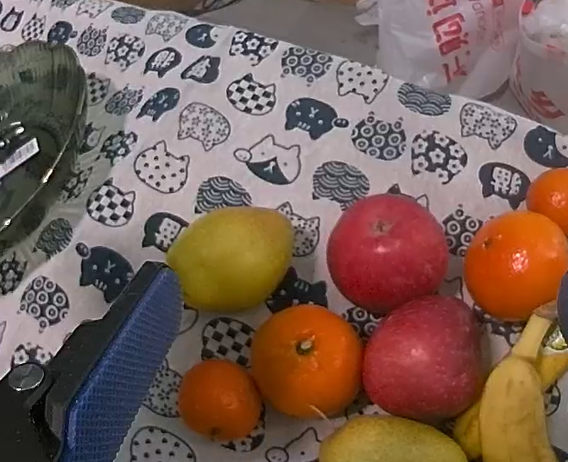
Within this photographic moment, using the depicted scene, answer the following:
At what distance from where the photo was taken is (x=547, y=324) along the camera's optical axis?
0.810 ft

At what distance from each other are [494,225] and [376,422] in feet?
0.44

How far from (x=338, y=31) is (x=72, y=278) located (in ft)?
2.53

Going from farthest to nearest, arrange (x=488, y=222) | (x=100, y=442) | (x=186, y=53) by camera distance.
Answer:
1. (x=186, y=53)
2. (x=488, y=222)
3. (x=100, y=442)

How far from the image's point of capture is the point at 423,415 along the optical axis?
0.826ft

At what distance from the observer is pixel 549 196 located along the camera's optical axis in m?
0.30

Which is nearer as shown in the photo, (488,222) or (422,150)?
(488,222)

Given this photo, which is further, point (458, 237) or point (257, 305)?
point (458, 237)

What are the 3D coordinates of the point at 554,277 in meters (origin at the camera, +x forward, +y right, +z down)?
(0.263, 0.148, 0.031)

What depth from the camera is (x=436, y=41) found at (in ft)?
2.30

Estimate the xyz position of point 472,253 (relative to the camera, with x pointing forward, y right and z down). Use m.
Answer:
(0.294, 0.109, 0.015)

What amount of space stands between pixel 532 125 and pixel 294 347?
9.13 inches

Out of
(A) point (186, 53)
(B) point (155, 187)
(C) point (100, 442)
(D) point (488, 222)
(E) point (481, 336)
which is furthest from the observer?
(A) point (186, 53)

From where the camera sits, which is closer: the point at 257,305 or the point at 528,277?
the point at 528,277

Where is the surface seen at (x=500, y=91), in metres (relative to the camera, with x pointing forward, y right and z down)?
(0.805, 0.365, -0.230)

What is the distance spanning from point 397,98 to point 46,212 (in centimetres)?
28.2

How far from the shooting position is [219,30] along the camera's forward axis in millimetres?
428

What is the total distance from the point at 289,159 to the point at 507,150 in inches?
6.21

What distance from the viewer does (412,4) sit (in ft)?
2.24

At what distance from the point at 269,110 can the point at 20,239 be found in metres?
0.22

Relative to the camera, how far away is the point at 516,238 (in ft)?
0.91

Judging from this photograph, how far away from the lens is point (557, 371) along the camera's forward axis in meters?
0.26

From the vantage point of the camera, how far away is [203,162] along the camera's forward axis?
37.4cm
